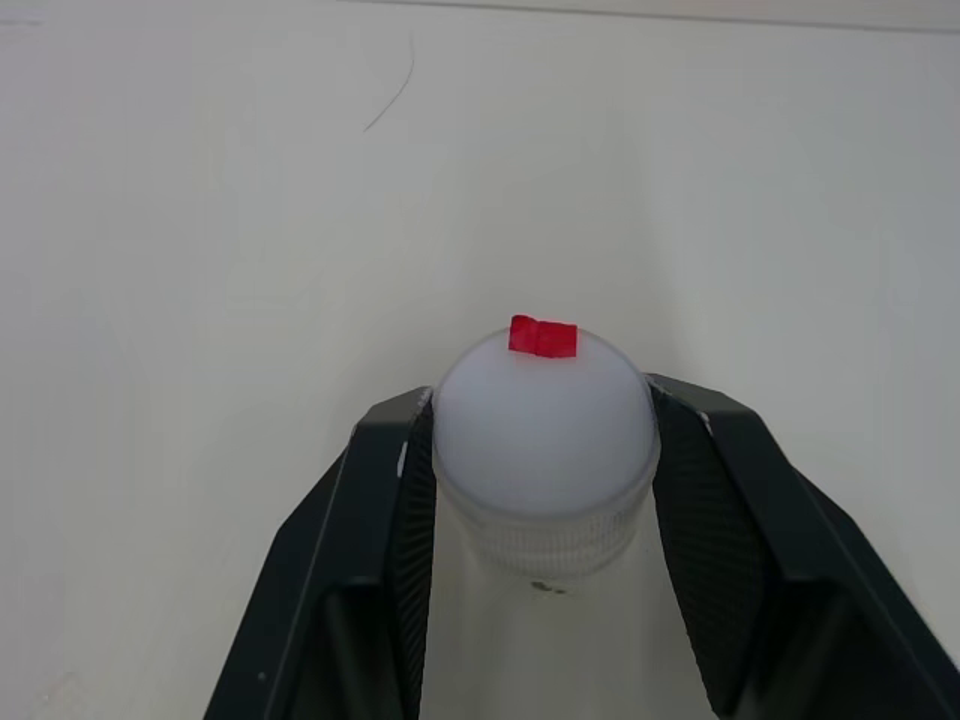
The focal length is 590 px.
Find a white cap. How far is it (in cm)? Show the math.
Pixel: (543, 422)
Opposite edges: (546, 357), (546, 518)
Size in pixels = 518 − 357 = 161 px
Physical size ≈ 2.4 cm
Depth = focal length × physical size ÷ size in pixels = 590 × 2.4 ÷ 161 = 8.8 cm
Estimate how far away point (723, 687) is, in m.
0.067
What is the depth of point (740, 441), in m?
0.068
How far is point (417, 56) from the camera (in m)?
0.195
